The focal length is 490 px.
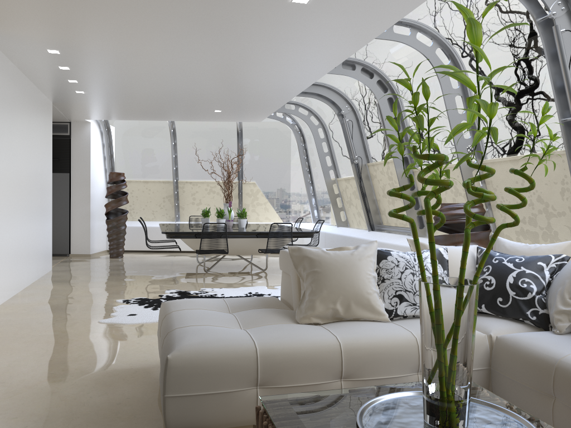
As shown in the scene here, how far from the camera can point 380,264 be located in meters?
3.28

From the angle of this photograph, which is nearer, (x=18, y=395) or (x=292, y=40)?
(x=18, y=395)

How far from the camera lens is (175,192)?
465 inches

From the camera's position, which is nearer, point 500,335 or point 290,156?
point 500,335

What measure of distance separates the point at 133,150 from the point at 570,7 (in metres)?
9.65

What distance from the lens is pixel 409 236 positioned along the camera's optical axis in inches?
296

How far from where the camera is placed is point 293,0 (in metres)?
4.14

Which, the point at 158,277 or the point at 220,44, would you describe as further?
the point at 158,277

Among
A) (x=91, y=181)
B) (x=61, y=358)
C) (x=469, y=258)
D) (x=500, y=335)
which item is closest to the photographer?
(x=500, y=335)

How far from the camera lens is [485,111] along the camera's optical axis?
5.08 ft

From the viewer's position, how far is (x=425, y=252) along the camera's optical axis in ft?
10.9

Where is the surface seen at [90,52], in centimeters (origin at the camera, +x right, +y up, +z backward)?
(-222, 184, -563)

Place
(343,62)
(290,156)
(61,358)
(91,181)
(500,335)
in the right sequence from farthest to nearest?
(290,156), (91,181), (343,62), (61,358), (500,335)

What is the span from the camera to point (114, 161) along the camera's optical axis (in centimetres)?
1177

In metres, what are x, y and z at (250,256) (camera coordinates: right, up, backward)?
(-0.81, -0.96, -11.24)

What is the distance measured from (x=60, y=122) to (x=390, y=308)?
379 inches

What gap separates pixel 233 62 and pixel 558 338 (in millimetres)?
4656

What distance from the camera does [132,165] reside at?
38.7ft

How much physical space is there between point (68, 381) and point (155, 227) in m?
8.58

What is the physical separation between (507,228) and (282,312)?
356cm

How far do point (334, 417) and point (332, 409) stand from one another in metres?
0.06

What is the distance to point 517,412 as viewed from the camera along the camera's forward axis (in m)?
1.87

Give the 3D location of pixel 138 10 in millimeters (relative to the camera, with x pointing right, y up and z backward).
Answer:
(-1311, 1807, -4396)
